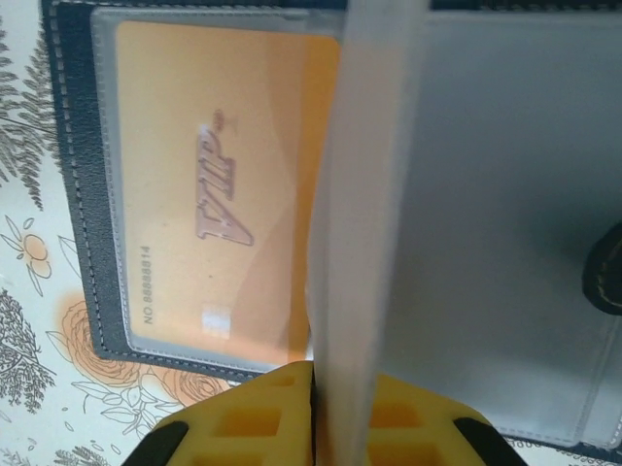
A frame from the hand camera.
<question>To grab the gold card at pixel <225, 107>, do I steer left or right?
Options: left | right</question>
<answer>left</answer>
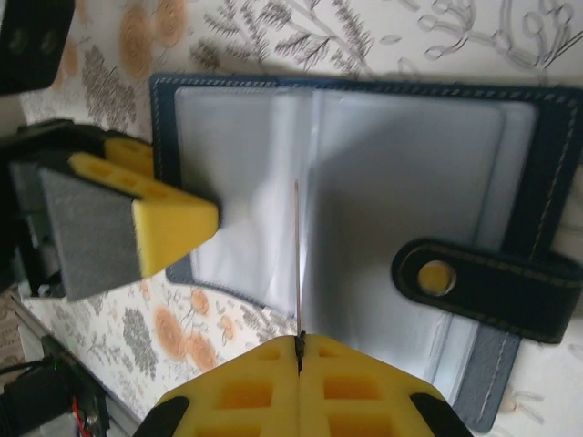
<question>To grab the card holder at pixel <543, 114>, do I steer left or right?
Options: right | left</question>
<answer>right</answer>
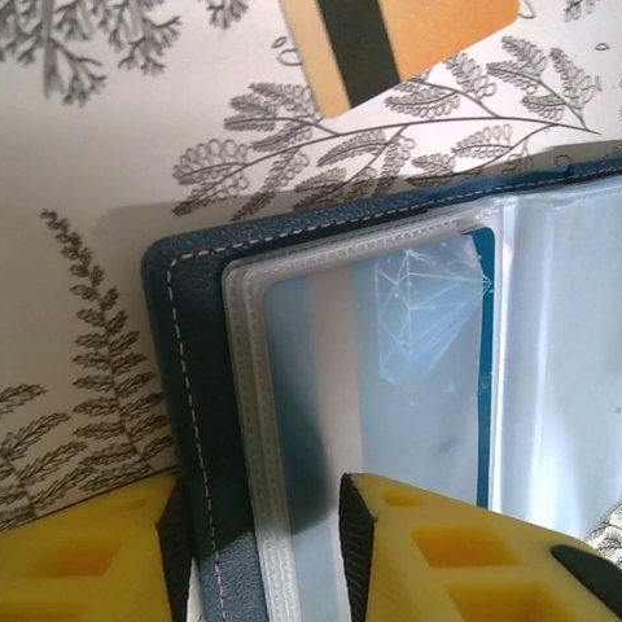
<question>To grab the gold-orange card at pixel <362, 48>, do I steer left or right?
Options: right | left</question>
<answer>right</answer>
